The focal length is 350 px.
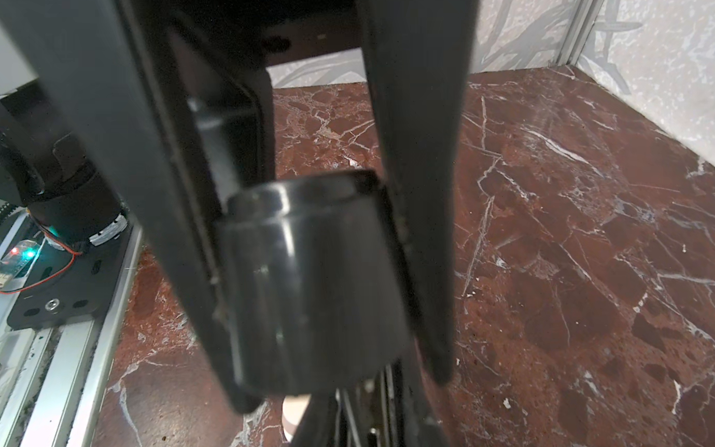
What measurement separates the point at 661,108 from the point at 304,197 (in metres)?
0.721

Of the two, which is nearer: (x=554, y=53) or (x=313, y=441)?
(x=313, y=441)

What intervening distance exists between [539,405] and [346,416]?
24.7cm

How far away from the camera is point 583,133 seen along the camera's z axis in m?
0.497

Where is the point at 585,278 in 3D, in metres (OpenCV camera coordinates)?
(0.221, 0.048, 0.339)

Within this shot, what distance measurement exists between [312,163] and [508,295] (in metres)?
0.263

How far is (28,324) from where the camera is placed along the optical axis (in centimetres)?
29.1

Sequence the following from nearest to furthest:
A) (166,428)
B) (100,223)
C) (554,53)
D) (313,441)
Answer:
1. (313,441)
2. (166,428)
3. (100,223)
4. (554,53)

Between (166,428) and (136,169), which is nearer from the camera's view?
(136,169)

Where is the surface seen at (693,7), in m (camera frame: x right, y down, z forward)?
(0.483, -0.292, 0.474)

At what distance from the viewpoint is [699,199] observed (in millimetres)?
414

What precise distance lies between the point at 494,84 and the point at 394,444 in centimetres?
62.2

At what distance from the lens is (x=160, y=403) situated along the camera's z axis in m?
0.265

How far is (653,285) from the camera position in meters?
0.334

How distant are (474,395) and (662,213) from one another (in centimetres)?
32.2

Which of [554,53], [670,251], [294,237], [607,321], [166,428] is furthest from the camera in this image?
[554,53]

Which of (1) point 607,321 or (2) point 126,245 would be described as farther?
(2) point 126,245

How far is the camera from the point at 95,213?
32.6 cm

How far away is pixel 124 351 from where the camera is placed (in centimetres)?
28.8

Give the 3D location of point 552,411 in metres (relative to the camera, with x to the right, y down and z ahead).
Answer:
(0.144, 0.128, 0.264)

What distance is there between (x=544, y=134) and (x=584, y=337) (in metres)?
0.295

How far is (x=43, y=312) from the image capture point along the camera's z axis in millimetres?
297

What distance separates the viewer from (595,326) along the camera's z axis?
308 mm
